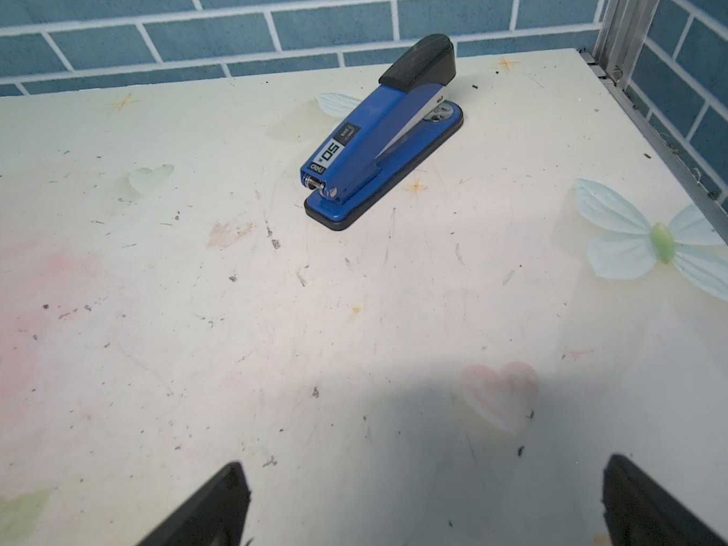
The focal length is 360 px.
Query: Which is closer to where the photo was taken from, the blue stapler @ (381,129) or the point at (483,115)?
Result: blue stapler @ (381,129)
